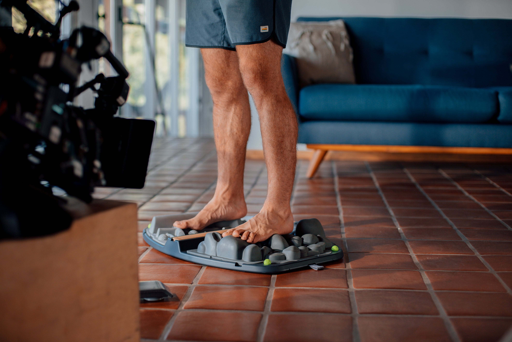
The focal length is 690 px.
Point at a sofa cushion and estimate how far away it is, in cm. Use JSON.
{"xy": [398, 104], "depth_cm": 308.7}
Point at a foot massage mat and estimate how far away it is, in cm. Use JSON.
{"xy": [239, 249], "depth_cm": 200.7}
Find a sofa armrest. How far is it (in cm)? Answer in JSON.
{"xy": [291, 79], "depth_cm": 309.8}
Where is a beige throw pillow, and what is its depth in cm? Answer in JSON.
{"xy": [321, 52], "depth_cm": 342.8}
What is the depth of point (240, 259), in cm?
200.3
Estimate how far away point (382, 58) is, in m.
3.742
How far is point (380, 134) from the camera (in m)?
3.127
